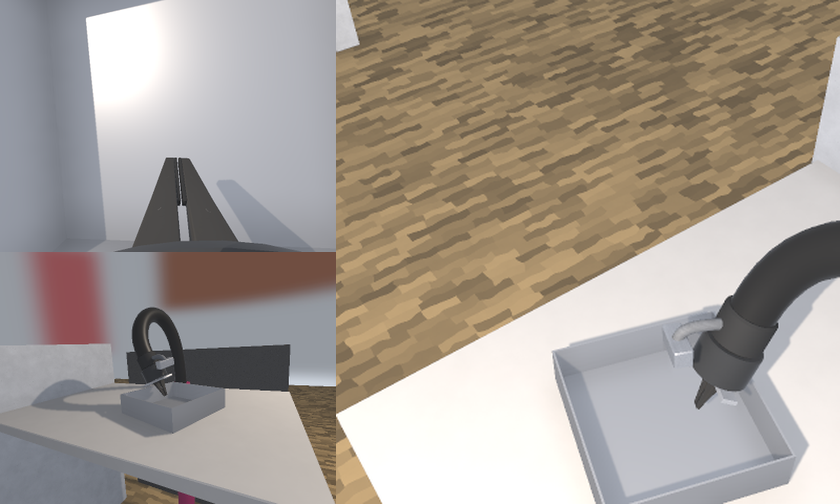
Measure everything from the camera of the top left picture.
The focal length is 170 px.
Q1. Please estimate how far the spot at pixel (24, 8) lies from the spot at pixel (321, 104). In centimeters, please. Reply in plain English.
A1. 22.8 cm or so.

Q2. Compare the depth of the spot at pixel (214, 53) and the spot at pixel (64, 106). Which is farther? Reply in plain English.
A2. The spot at pixel (64, 106) is more distant.

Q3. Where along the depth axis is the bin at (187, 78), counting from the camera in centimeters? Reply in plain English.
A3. The bin at (187, 78) sits about 13.1 cm away.

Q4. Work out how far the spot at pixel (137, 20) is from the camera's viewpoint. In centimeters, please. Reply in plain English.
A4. That's 13.4 cm.

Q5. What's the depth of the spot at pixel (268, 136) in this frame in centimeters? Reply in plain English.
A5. Roughly 12.5 cm.

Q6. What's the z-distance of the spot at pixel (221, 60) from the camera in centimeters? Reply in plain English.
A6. 12.6 cm, roughly.

